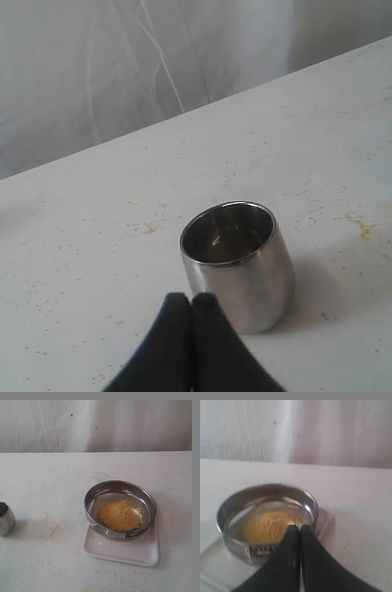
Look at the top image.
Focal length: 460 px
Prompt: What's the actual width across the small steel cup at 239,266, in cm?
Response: The small steel cup at 239,266 has a width of 7.2 centimeters.

